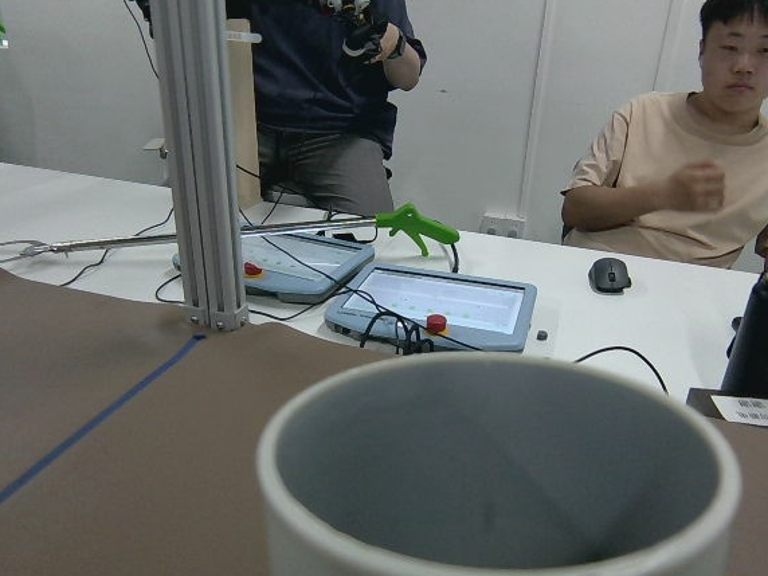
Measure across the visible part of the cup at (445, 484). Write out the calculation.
Physical size ≈ 8.4 cm
Edge pixels: (261, 484), (740, 484)
Apparent size = 740 − 261 = 479 px
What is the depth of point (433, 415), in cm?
14.9
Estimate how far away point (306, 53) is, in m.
1.569
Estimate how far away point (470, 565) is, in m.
0.159
